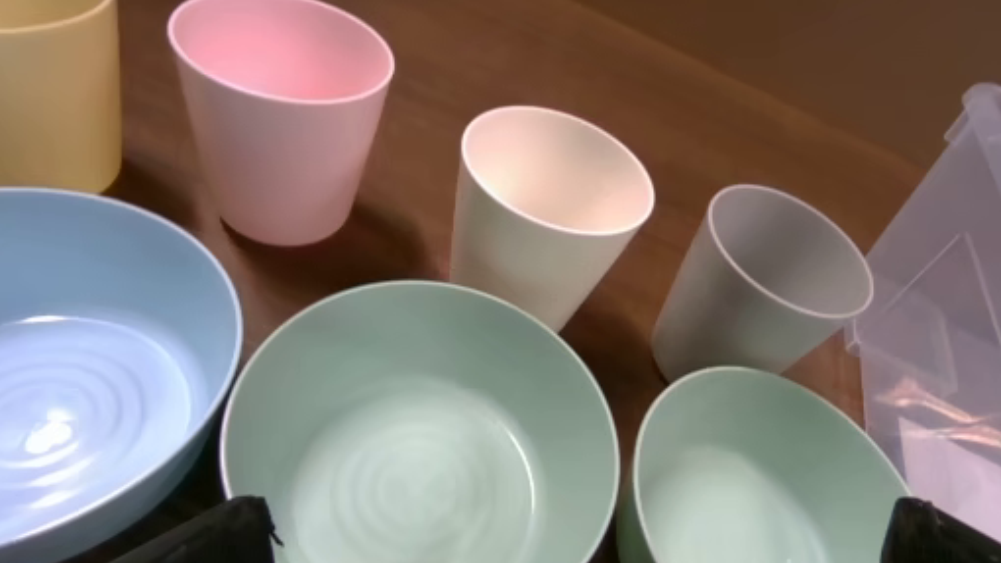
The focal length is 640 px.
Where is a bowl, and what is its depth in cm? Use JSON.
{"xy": [421, 430], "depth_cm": 24.3}
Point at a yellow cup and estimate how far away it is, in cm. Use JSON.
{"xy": [38, 112], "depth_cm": 21.5}
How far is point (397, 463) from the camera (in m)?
0.232
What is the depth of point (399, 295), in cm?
22.7
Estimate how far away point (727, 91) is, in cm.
54.7
